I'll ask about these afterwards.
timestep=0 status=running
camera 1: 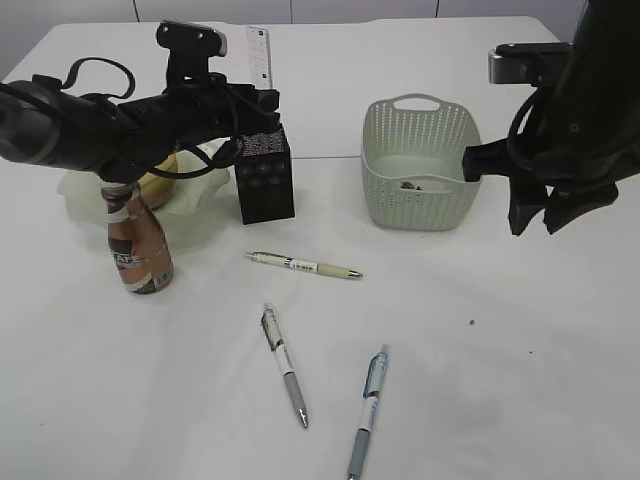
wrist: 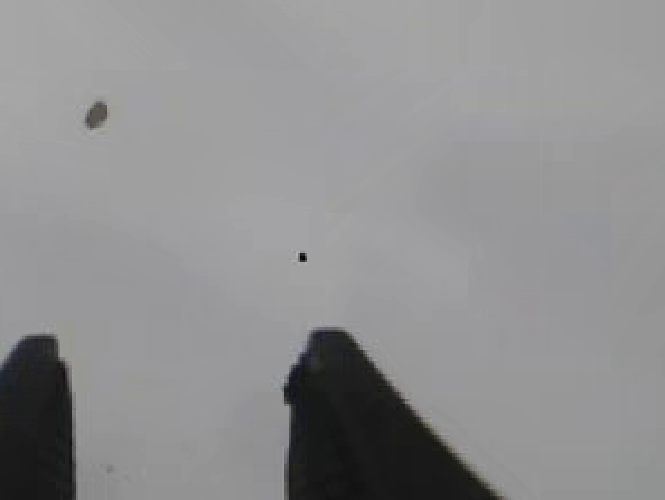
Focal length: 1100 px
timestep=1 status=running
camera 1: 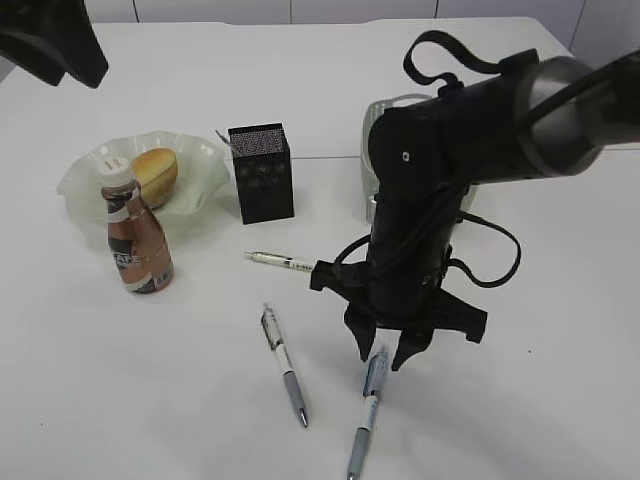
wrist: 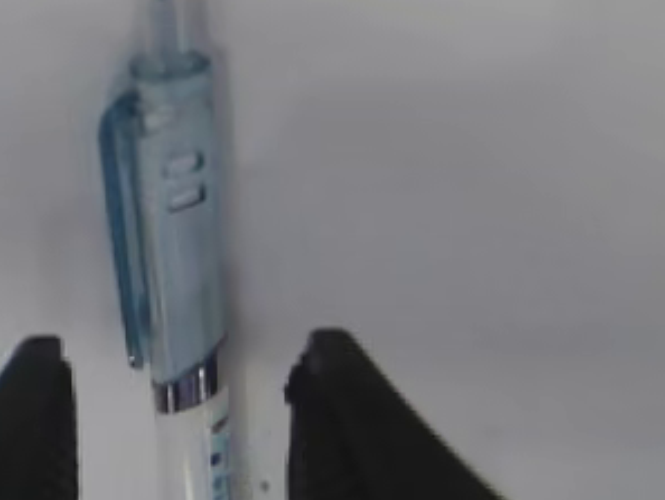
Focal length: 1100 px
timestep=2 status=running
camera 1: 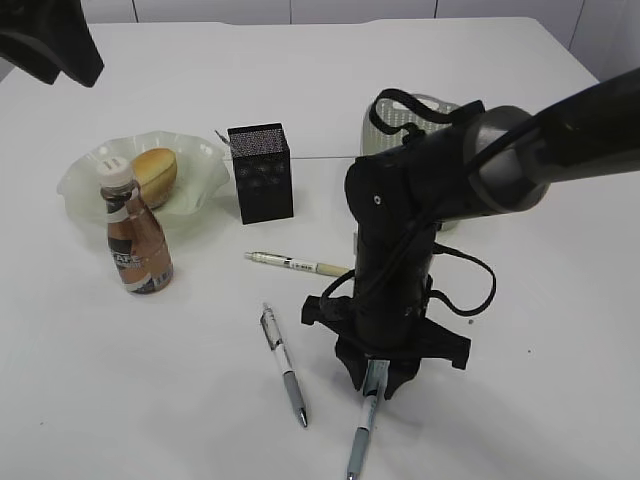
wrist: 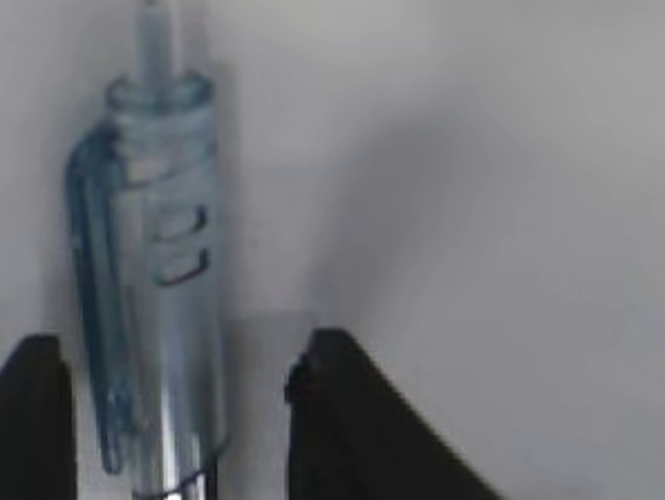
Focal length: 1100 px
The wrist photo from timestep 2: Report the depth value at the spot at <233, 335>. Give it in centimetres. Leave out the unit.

12.6

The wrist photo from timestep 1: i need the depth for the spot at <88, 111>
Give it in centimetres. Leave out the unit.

14.8

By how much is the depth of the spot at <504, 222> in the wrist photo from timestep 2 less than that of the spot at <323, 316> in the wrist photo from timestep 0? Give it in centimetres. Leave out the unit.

16.6

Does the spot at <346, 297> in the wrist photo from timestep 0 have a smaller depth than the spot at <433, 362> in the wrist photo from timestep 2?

No

